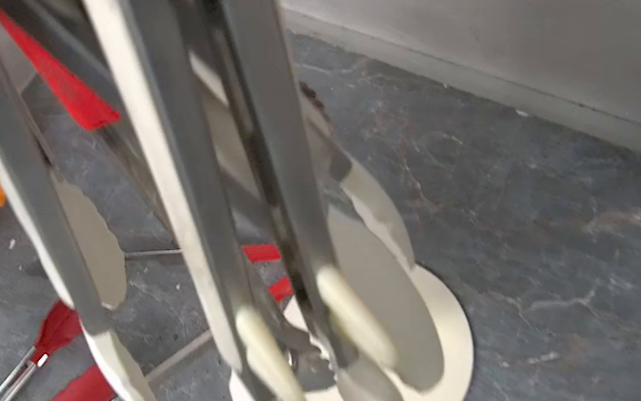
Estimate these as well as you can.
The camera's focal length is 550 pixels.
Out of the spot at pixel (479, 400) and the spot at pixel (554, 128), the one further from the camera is the spot at pixel (554, 128).
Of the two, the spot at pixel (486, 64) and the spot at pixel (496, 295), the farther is the spot at pixel (486, 64).
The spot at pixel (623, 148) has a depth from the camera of 43.0 centimetres.
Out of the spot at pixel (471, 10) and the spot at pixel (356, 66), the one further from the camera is the spot at pixel (356, 66).
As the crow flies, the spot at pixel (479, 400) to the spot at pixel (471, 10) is 26.4 centimetres.
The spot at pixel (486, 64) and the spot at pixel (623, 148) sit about 11.5 centimetres from each other.
